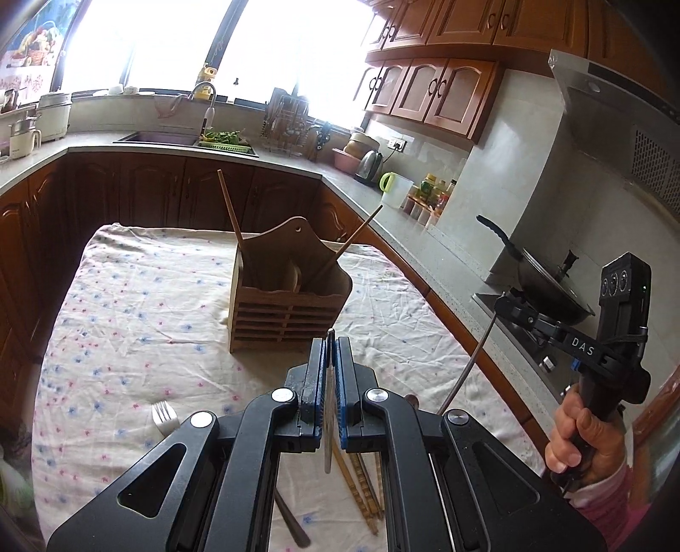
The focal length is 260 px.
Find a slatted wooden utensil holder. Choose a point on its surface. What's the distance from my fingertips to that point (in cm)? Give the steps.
Where the fingertips would meet: pixel (326, 347), depth ≈ 13.1 cm
Slatted wooden utensil holder: pixel (270, 315), depth ≈ 32.3 cm
Ahead = object depth − fingertip depth = 32.3 − 13.1 = 19.2 cm
Right of the fingertips ≈ -7.1 cm
Down from the fingertips ≈ 1.1 cm
Total distance = √(ahead² + right² + down²) = √(19.2² + (-7.1)² + 1.1²) = 20.5 cm
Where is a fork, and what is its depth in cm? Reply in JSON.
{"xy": [164, 415], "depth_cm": 22.1}
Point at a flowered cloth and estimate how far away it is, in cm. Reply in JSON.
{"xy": [140, 334], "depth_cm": 29.5}
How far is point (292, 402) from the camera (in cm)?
7.5
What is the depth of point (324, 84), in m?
1.620
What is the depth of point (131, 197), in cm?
100.1
